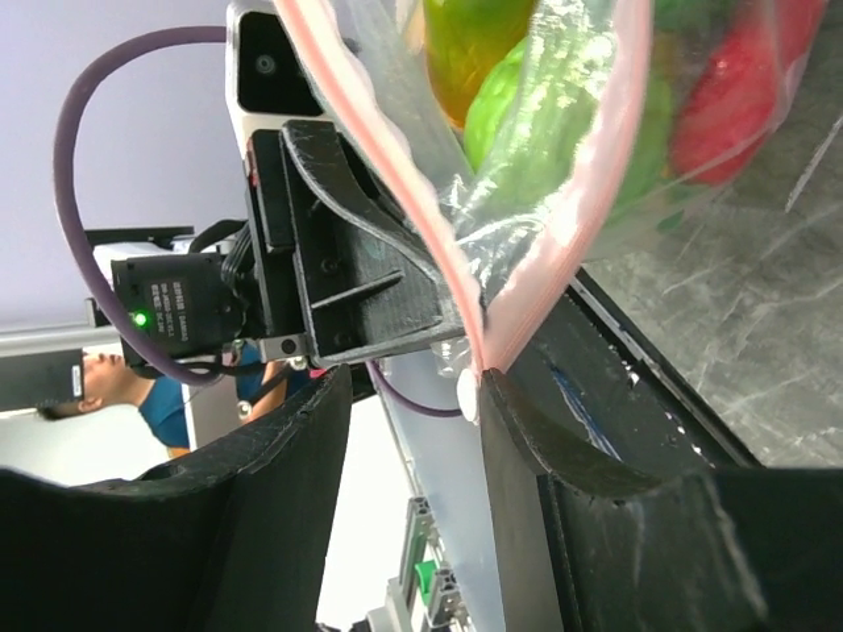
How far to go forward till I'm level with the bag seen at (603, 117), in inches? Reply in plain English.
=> Looking down the gripper's axis, the fingertips are behind the bag seen at (603, 117) by 1.2 inches.
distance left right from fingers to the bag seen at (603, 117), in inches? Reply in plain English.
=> The left/right displacement of the bag seen at (603, 117) relative to the tool tip is 1.8 inches right.
